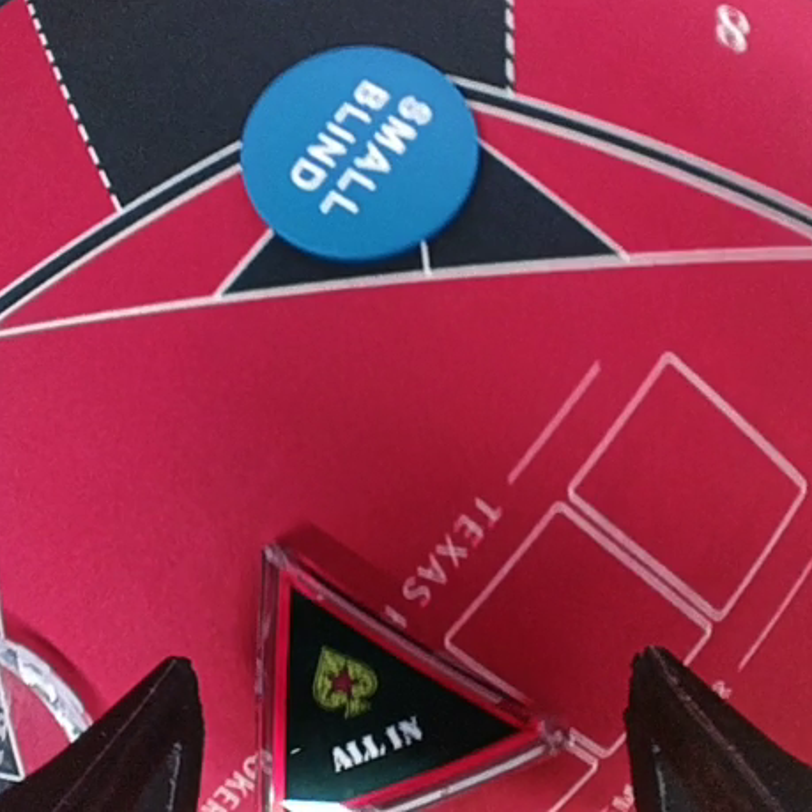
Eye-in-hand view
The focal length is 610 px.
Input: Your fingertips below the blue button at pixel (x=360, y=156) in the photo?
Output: Yes.
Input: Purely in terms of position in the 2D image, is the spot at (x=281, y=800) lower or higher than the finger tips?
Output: The spot at (x=281, y=800) is lower in the 2D image.
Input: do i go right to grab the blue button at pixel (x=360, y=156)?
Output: No
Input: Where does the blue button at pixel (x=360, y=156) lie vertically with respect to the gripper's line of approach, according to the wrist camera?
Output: 7.7 cm up in the wrist view.
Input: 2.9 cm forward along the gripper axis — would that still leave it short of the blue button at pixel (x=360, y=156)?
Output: Yes
